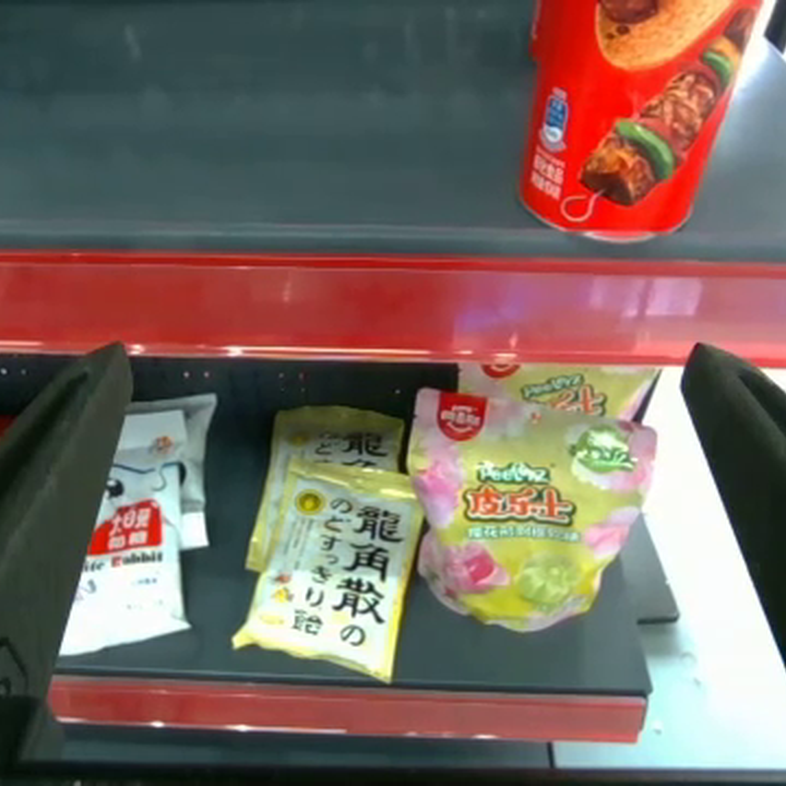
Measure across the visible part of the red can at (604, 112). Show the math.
Physical span ≈ 6.1 cm
Opposite edges: (534, 106), (719, 123)
Span in pixels = √((719 − 534)² + (123 − 106)²) = 186 px
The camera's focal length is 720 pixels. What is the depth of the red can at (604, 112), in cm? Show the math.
Distance from the camera = focal length × physical span ÷ span in pixels = 720 × 6.1 ÷ 186 = 23.6 cm
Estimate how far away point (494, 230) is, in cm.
26.4
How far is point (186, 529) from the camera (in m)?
0.647
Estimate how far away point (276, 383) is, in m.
0.754
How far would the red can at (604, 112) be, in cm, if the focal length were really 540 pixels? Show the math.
Distance from the camera = focal length × physical span ÷ span in pixels = 540 × 6.1 ÷ 186 = 17.7 cm
